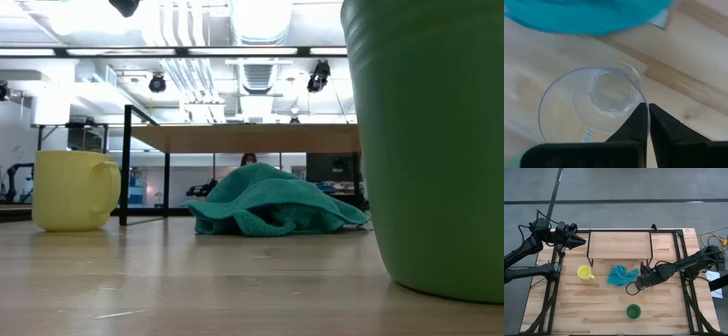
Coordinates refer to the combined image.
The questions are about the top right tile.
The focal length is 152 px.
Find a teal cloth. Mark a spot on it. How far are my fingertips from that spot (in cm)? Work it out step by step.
Where the fingertips would meet: pixel (651, 109), depth ≈ 10.9 cm
Teal cloth: pixel (586, 17), depth ≈ 14.8 cm
Forward = object depth - fingertip depth = 14.8 - 10.9 = 3.9 cm
Right of the fingertips ≈ -6.0 cm
Down from the fingertips ≈ -8.4 cm
Straight-line distance = √(forward² + right² + down²) = √(3.9² + (-6.0)² + (-8.4)²) = 11.0 cm
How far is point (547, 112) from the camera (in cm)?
19.2
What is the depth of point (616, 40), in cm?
18.3
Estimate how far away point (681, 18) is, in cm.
17.0
